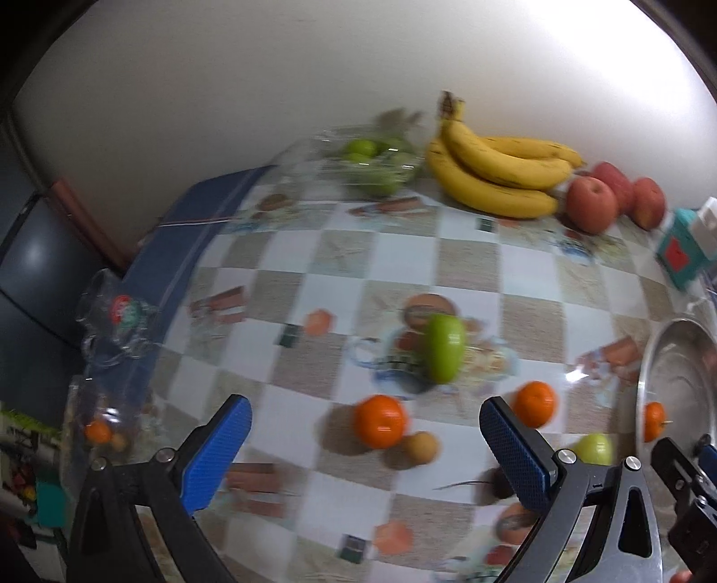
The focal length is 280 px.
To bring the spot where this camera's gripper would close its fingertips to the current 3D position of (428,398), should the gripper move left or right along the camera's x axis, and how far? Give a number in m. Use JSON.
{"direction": "right", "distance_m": 0.053}

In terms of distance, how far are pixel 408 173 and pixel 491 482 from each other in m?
0.332

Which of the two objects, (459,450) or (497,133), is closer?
(459,450)

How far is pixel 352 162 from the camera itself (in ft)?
1.103

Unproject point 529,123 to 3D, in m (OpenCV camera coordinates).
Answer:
(0.241, -0.278, 0.272)

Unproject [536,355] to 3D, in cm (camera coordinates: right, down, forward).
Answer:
(15.0, 3.5, 20.3)

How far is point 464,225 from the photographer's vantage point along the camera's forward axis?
0.283m

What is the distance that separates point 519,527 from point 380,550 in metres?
0.110

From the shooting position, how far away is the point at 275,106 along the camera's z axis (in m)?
0.353

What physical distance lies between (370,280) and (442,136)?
0.662 feet

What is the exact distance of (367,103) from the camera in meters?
0.331

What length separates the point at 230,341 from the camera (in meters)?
0.273

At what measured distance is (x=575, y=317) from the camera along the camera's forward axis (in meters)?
0.207

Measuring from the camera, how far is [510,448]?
7.9 centimetres

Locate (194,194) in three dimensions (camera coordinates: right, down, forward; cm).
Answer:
(-37.7, -27.0, 48.9)

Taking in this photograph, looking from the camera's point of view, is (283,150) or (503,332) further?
(283,150)

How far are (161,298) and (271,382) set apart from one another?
0.262m

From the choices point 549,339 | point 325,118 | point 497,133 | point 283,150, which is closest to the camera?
point 549,339

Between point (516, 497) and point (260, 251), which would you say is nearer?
point (516, 497)

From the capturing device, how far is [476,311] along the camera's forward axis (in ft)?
0.770

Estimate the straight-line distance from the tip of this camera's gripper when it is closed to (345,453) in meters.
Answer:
0.103

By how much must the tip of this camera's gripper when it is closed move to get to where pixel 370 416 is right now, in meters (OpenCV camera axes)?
(0.005, 0.034, 0.049)

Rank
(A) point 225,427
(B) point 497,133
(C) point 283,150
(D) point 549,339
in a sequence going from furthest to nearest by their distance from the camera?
(C) point 283,150, (B) point 497,133, (D) point 549,339, (A) point 225,427

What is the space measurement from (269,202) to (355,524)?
0.423 m

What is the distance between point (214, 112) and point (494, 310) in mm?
576

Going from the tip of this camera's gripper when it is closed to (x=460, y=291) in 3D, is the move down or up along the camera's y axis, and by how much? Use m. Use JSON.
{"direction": "up", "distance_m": 0.057}

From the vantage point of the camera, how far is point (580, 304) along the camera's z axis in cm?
21.1
